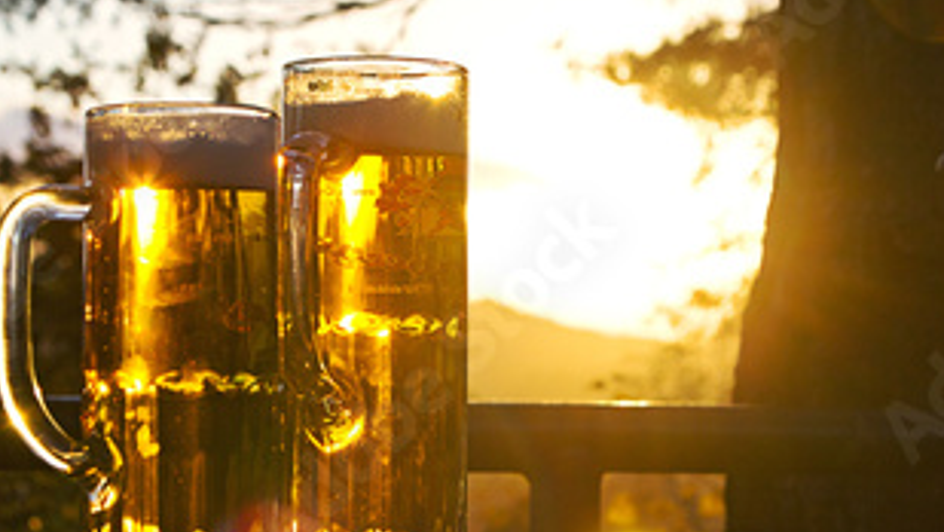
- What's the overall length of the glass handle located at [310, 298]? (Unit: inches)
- 4.3 inches
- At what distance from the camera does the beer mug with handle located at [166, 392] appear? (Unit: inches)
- 30.2 inches
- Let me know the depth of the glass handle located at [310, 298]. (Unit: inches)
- 32.3 inches
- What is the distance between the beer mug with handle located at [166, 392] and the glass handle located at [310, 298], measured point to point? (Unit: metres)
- 0.076 metres
